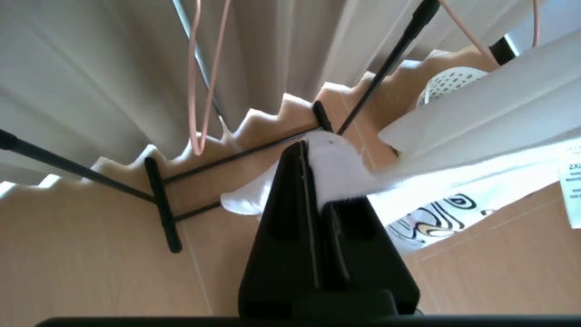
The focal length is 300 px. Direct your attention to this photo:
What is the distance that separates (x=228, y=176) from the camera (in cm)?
124.4

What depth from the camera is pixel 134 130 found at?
3.338 ft

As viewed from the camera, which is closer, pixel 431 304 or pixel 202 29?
pixel 202 29

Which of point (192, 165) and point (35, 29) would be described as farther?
point (192, 165)

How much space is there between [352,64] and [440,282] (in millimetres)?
959

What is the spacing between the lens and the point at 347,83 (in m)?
1.334

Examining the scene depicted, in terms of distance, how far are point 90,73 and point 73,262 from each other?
0.848 meters

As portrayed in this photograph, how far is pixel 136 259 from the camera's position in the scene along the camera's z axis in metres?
1.140

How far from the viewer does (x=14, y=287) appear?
108.9 cm

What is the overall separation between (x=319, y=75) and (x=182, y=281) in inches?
36.87

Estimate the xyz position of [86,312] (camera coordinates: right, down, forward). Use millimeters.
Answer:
(-738, 551, 1084)

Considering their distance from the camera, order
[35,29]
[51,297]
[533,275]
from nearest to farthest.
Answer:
1. [35,29]
2. [51,297]
3. [533,275]

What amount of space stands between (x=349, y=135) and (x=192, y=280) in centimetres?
88.0

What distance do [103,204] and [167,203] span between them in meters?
0.262

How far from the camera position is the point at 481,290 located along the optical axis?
47.69 inches

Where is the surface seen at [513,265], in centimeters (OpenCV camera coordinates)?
(95.9, 43.5, 124.8)

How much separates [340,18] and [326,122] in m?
0.539

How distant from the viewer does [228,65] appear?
2.757 feet

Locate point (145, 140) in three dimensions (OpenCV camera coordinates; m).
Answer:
(-0.536, -0.087, 1.124)

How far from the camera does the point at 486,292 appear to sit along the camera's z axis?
121.0cm

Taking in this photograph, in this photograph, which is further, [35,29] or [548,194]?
[548,194]

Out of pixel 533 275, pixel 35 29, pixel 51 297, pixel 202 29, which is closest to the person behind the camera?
pixel 35 29

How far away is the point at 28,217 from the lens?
115.7 centimetres
